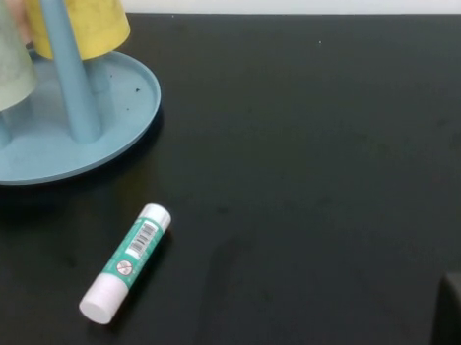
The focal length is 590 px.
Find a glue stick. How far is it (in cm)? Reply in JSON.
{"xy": [101, 301], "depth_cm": 32.9}
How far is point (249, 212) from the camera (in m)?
0.405
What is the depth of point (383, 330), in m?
0.337
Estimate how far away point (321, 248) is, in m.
0.381
